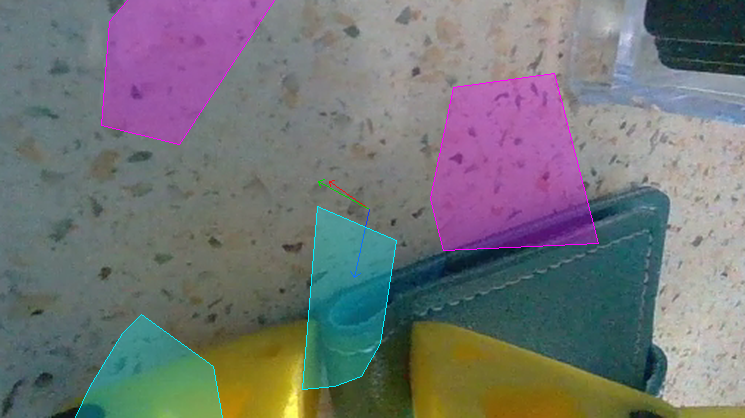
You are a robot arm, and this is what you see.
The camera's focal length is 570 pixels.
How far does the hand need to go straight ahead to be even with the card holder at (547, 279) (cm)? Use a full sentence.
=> Ignoring sideways offset, the card holder at (547, 279) is ahead of the fingertips along the gripper's axis by 1.1 centimeters.
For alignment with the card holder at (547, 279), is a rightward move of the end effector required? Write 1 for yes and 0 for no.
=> 1
